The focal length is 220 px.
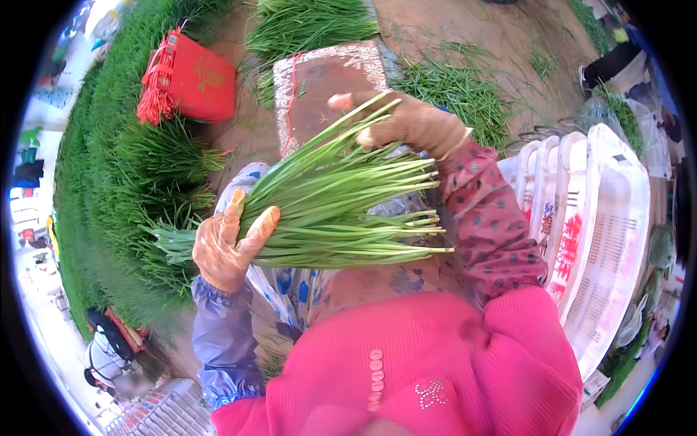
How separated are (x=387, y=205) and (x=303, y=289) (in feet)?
0.730

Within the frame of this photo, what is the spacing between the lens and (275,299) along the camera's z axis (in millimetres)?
403

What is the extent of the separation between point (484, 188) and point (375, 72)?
463mm

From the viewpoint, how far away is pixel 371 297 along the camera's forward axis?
11.69 inches

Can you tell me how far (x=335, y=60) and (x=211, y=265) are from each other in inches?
23.44

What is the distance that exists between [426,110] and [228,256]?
0.289 m

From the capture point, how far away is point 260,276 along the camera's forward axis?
1.284 ft

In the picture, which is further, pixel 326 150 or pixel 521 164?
pixel 521 164

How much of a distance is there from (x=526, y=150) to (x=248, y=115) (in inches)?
40.64

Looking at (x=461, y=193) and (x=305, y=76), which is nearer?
(x=461, y=193)

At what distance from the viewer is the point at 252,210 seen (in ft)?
0.799

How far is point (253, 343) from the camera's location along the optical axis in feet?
1.009

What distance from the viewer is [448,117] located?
23.2 cm

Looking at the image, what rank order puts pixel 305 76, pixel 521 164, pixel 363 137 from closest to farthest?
pixel 363 137 < pixel 521 164 < pixel 305 76

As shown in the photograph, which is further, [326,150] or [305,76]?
[305,76]

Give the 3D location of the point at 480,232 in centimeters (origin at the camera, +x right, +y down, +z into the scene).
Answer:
(16.4, 2.4, 24.7)

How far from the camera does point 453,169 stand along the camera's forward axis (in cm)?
25.1

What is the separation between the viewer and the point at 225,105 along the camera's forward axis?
2.635 ft

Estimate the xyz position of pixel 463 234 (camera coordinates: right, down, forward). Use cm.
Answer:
(14.8, 2.9, 26.5)

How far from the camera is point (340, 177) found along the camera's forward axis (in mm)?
246

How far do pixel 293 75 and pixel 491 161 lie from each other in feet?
1.861

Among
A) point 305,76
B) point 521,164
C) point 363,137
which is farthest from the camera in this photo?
point 305,76

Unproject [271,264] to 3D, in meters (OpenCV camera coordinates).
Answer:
(-0.097, 0.062, 0.257)
